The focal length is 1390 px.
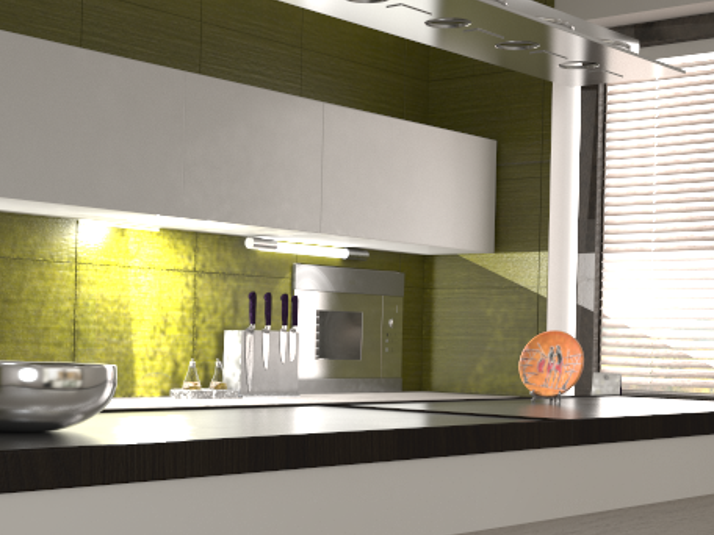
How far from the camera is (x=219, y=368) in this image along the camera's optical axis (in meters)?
4.49

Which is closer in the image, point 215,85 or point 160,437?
point 160,437

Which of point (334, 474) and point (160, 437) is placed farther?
point (334, 474)

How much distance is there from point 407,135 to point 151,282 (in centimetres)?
113

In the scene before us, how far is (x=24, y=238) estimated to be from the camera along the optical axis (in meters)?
4.00

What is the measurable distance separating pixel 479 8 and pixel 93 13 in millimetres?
1663

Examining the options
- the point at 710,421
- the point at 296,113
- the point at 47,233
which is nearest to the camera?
the point at 710,421

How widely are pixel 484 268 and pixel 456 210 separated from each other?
35 centimetres

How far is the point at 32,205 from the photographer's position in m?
3.74

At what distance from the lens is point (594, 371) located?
5.33 metres

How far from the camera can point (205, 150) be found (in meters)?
4.14

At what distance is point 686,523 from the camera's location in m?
3.74

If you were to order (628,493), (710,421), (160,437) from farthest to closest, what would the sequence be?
(710,421)
(628,493)
(160,437)

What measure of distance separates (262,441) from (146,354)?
7.76 ft

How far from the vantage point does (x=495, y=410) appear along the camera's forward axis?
322cm

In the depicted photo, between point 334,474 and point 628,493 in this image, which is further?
point 628,493

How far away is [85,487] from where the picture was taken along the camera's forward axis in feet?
5.93

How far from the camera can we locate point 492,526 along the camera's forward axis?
2.60 metres

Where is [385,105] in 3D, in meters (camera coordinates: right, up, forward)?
(0.11, 0.62, 5.43)

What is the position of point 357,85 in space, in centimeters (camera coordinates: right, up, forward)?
(0, 68, 529)

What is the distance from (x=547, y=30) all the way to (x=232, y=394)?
1797mm

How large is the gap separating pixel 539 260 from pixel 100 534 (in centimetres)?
365

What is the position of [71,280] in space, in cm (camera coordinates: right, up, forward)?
(-86, -4, 414)
